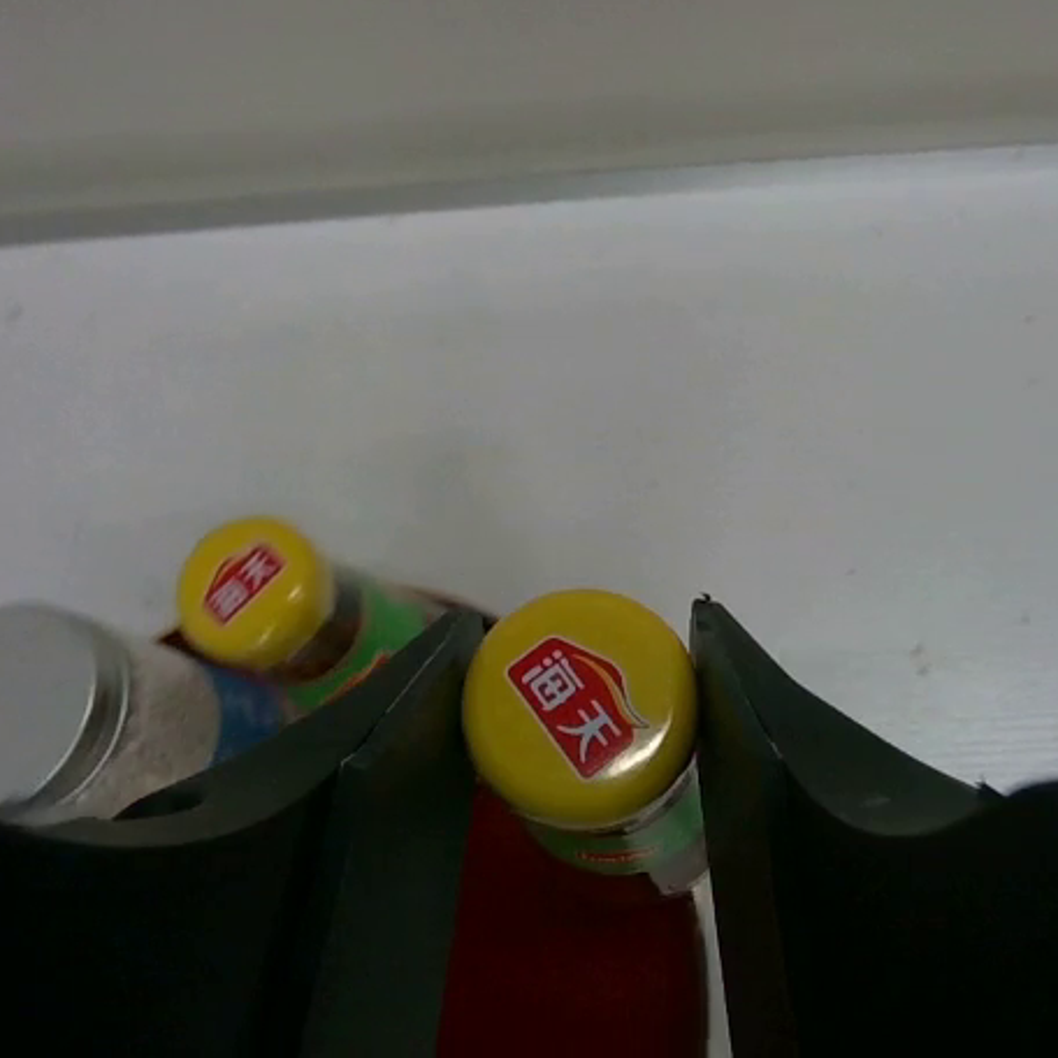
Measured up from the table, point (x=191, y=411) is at 0 mm.
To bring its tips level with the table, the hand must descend 229 mm.
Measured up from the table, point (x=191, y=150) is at 21 mm.
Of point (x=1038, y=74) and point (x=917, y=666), point (x=917, y=666) is lower.
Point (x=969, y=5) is 74 mm above the table.
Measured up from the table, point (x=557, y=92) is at 37 mm.
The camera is 372 mm above the table.
